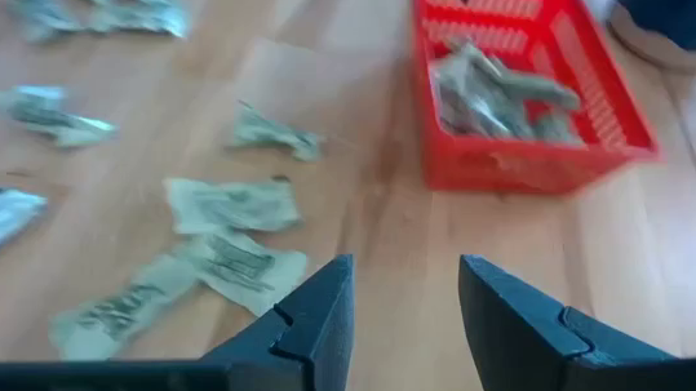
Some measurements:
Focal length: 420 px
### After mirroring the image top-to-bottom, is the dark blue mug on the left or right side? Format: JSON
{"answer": "right"}

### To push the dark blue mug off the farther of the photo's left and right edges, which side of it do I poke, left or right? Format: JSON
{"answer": "right"}

